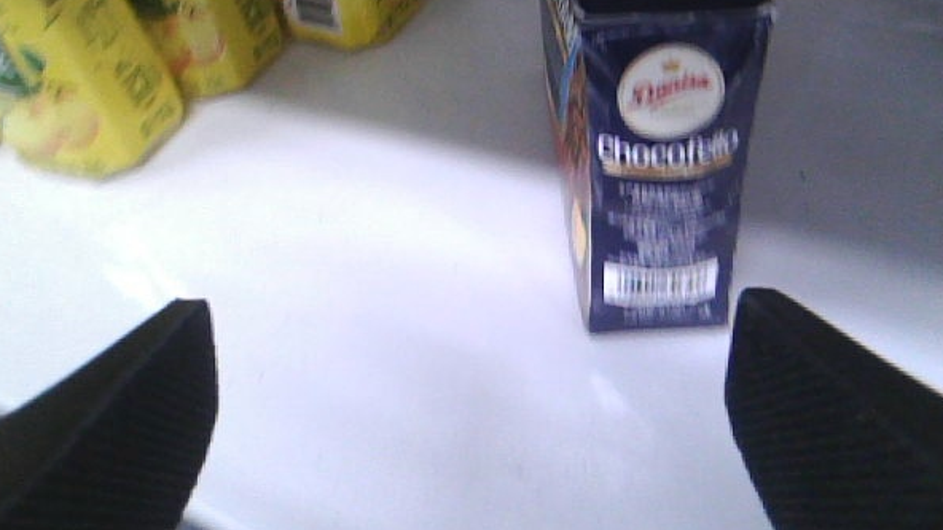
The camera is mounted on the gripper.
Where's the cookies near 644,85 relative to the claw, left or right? Right.
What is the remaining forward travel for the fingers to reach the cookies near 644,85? 0.066 m.
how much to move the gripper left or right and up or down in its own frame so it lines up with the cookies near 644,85 Right 0.039 m, then up 0.023 m.
